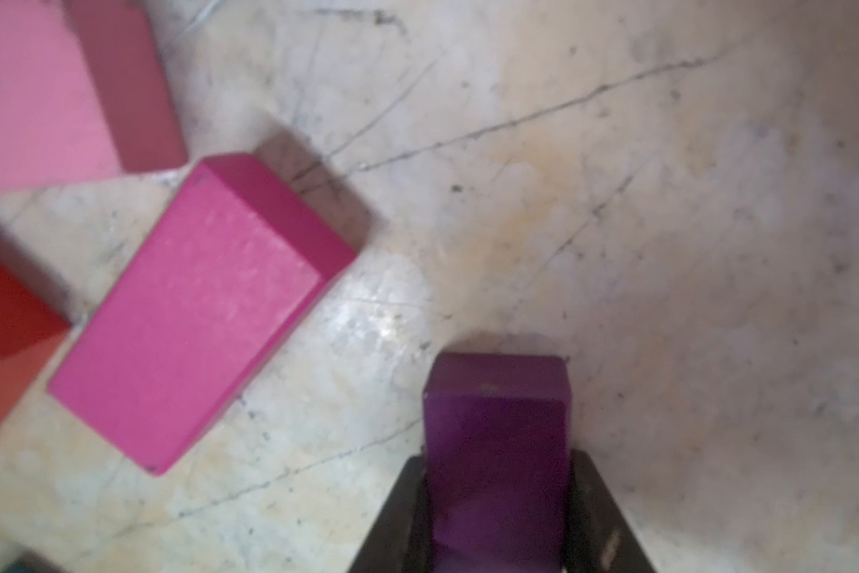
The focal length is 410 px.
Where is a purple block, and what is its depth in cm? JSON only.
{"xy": [496, 434], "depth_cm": 8.0}
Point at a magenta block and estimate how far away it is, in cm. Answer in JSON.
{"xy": [201, 307], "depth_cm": 7.8}
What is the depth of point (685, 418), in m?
0.094
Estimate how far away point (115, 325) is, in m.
0.080
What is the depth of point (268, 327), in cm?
7.8
